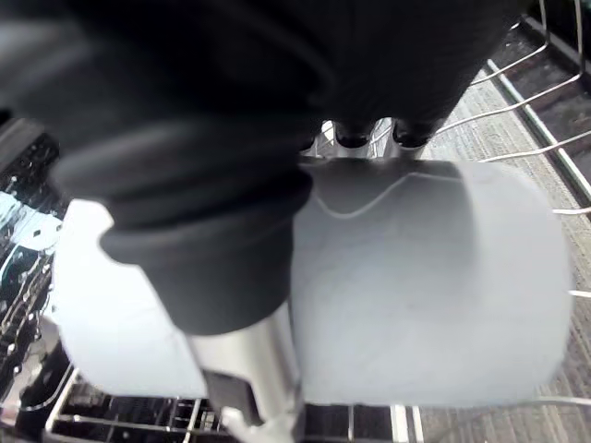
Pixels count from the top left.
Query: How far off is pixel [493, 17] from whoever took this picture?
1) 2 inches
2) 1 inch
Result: 1)
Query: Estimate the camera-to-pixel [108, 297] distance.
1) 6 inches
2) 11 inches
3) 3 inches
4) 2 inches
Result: 3)
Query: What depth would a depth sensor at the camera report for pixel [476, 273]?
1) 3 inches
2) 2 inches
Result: 1)
